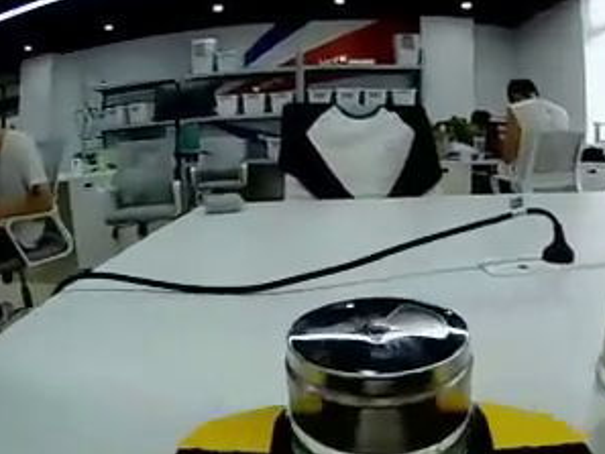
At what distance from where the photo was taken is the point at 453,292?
0.351 meters

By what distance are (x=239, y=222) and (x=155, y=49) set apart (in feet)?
17.089

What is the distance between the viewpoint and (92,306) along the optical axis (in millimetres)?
358

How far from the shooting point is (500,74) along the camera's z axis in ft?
15.483

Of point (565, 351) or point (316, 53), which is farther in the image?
point (316, 53)

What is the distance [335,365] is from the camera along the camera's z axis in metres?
0.081

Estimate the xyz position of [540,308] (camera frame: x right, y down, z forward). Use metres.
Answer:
(0.182, 0.065, 0.291)

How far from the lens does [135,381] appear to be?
23.3 centimetres

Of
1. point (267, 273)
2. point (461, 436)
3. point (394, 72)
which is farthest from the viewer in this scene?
point (394, 72)

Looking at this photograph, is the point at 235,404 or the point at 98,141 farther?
the point at 98,141

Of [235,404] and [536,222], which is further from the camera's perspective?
[536,222]

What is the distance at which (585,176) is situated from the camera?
2554 millimetres

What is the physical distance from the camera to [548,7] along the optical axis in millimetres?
3830

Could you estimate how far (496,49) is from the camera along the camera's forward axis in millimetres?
4695

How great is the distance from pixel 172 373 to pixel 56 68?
6363 mm

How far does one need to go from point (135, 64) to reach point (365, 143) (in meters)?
4.953

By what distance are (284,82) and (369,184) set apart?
13.385 ft

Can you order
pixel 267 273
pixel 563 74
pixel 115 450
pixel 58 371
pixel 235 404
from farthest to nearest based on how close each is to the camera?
pixel 563 74 → pixel 267 273 → pixel 58 371 → pixel 235 404 → pixel 115 450

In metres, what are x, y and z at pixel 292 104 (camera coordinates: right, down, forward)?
(-0.035, -0.338, 1.165)

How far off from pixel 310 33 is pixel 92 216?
3463mm

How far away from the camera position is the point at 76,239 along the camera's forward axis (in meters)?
2.838

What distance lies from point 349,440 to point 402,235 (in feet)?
1.742

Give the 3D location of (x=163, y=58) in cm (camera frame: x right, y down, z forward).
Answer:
(-186.5, -213.2, 505.2)
